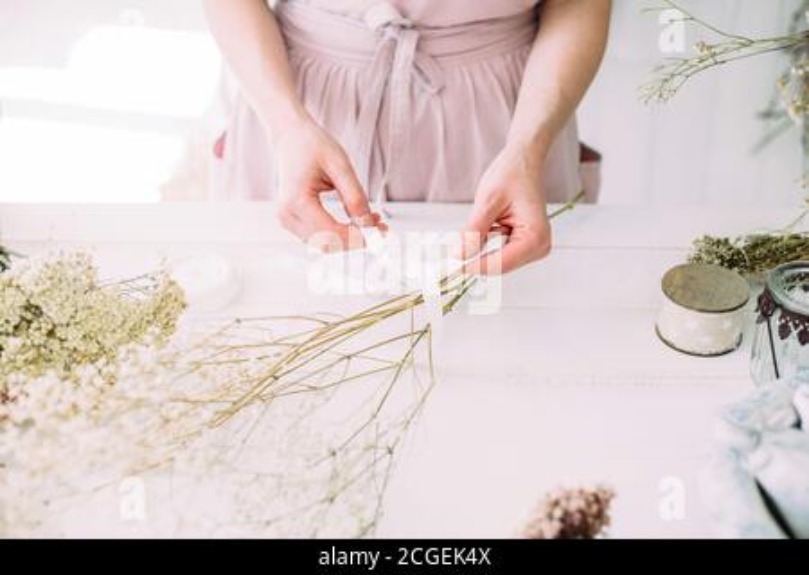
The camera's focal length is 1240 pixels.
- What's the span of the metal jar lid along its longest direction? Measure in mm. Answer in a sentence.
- The physical length of the metal jar lid comes to roughly 70mm.
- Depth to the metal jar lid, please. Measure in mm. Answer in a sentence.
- The range from the camera to the metal jar lid is 1017mm.
